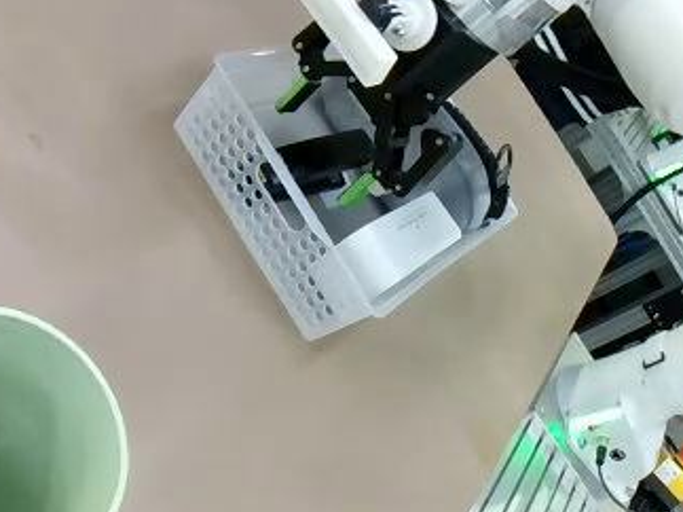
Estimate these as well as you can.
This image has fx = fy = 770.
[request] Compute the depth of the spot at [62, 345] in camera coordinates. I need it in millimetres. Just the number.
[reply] 249
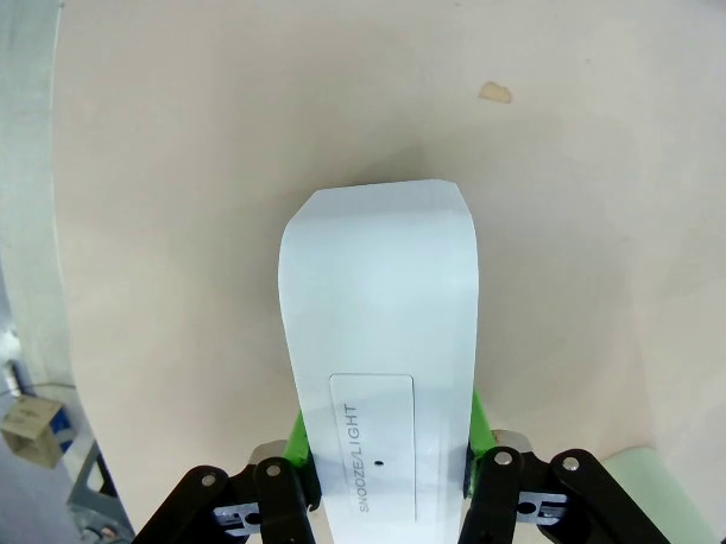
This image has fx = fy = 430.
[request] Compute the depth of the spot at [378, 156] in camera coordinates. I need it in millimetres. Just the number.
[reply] 157
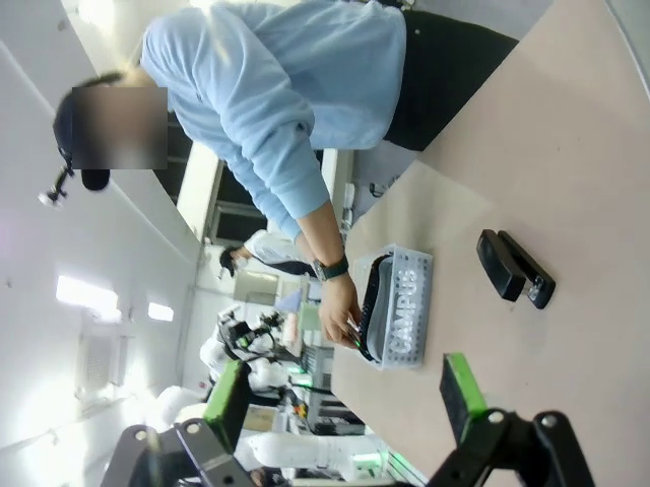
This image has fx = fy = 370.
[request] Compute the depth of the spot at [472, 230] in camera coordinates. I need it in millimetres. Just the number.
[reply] 491
